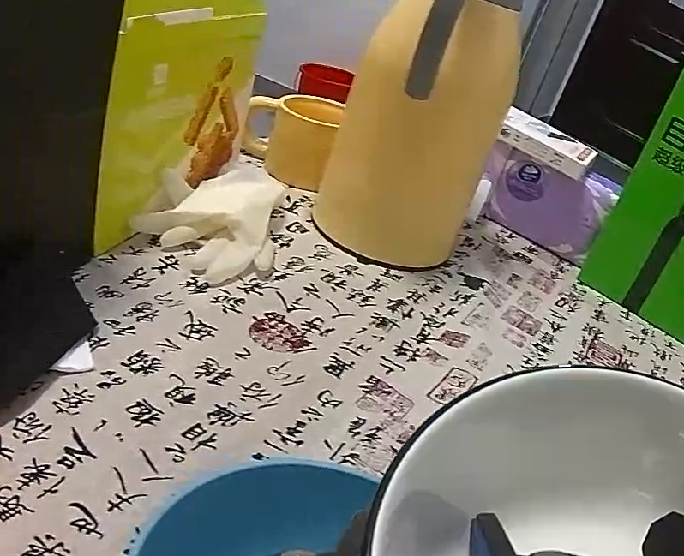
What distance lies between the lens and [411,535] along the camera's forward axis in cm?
12.9

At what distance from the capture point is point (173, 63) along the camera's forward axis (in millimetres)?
471

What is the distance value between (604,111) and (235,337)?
4.822 m

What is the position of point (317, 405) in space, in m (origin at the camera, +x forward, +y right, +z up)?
(0.412, -0.017, -0.082)

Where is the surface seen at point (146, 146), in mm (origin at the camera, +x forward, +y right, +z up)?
(486, -156, 106)

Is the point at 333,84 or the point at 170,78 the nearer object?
the point at 170,78

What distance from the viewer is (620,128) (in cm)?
455.9

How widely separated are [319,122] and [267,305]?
24.1 centimetres

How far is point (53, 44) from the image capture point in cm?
34.0

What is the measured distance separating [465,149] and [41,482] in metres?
0.419

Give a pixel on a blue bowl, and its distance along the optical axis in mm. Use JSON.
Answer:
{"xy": [261, 522], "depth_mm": 268}

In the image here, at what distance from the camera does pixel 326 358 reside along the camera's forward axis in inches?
17.80

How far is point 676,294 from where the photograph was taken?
63.5cm

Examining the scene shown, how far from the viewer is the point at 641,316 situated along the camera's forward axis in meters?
0.663

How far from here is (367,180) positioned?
0.562m

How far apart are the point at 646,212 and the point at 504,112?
0.212m

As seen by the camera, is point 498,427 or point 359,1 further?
point 359,1

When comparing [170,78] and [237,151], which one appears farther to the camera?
[237,151]
